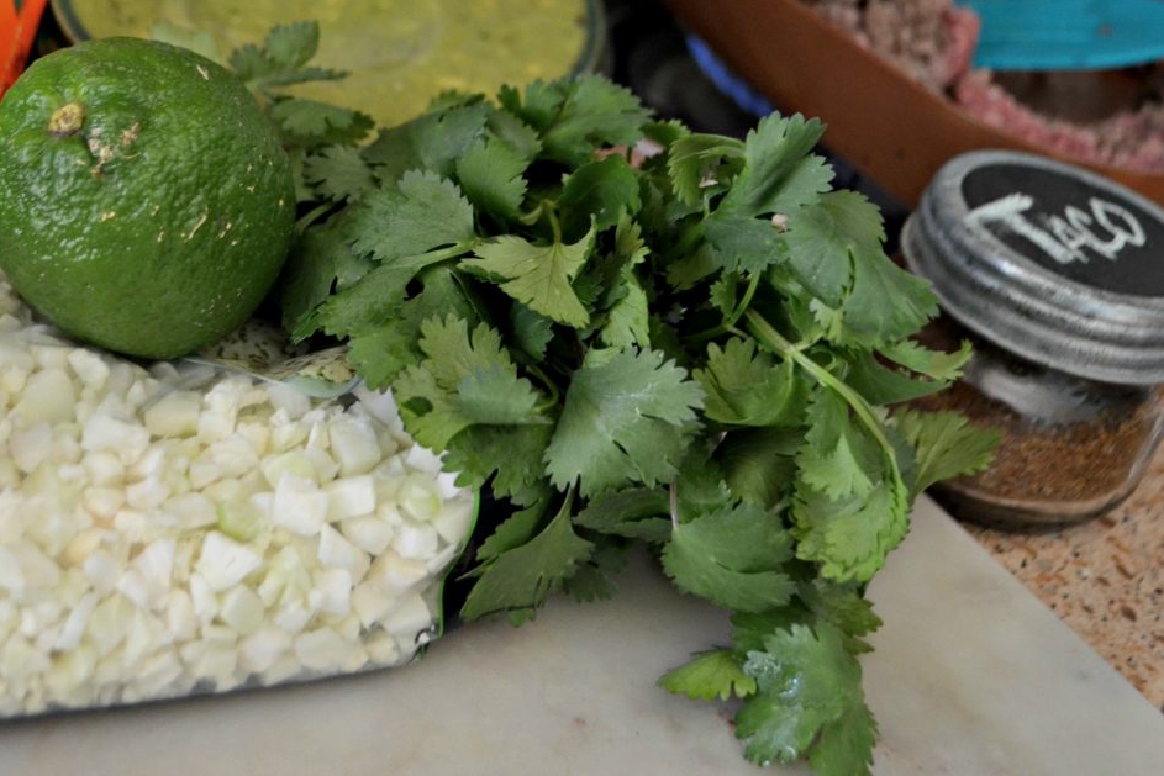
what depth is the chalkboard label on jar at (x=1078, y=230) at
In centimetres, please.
Its depth is about 38.7 centimetres.
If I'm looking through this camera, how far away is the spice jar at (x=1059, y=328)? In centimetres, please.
Looks like 36.7 centimetres.
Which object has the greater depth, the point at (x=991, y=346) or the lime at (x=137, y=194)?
Probably the point at (x=991, y=346).
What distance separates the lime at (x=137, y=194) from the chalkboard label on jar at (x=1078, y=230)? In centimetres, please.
Looks like 20.1 centimetres.
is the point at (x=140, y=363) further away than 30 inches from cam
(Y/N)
N
